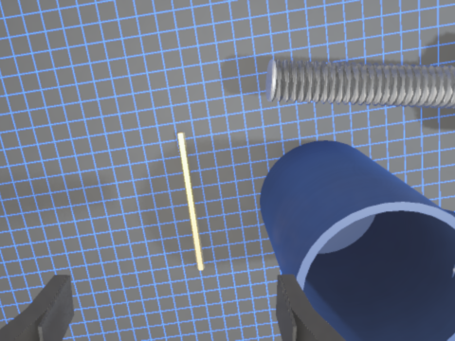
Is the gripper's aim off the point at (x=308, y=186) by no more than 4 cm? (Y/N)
N

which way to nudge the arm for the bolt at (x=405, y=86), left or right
right

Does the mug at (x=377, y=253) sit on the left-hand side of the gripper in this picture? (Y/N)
N

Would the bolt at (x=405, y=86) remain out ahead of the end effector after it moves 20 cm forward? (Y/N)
N

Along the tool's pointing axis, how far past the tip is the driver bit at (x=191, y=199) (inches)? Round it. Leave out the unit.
4

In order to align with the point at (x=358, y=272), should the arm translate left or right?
right

